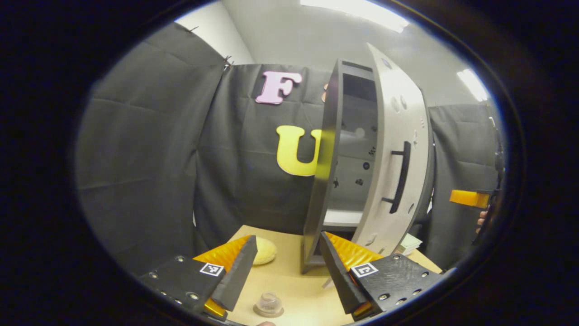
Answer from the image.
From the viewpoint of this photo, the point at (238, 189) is 87.1 cm away.
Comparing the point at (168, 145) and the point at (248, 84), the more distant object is the point at (248, 84).
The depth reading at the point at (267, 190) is 86.6 cm.
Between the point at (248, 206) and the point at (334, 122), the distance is 76.2 cm.
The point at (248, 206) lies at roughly 88.1 cm from the camera.
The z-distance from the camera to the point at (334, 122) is 44.3 cm.
